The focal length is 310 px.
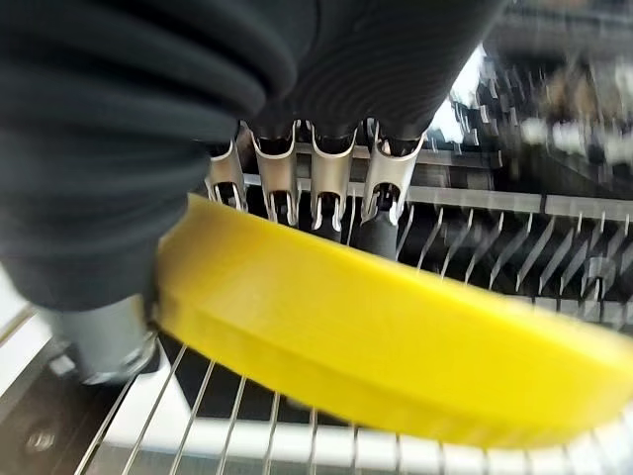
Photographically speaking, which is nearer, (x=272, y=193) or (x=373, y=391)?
(x=373, y=391)

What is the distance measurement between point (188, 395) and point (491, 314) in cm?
19.6

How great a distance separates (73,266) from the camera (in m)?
0.064

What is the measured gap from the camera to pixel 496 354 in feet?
0.277

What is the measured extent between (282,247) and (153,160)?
0.142 ft

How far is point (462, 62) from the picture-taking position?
0.245ft

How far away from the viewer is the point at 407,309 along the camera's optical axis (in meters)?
0.090

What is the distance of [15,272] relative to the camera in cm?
6.2

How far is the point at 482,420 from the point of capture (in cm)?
8.7

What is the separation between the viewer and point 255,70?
0.061m

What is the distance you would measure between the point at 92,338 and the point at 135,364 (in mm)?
21

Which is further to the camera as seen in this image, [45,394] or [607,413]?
[45,394]

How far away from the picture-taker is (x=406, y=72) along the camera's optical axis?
72 millimetres

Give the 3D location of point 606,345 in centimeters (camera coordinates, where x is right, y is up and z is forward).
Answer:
(8.4, -2.6, 8.6)

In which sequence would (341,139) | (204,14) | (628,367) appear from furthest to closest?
(341,139), (628,367), (204,14)

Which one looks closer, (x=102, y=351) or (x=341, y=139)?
(x=102, y=351)

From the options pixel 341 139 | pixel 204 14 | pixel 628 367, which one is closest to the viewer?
pixel 204 14

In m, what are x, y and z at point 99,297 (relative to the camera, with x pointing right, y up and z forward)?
(-0.048, -0.010, 0.073)

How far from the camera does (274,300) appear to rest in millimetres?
91

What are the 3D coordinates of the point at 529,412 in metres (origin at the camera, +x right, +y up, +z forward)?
(0.061, -0.043, 0.084)

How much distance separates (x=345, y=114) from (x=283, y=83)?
27 millimetres

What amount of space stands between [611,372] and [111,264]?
0.124 metres

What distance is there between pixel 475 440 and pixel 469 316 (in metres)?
0.037
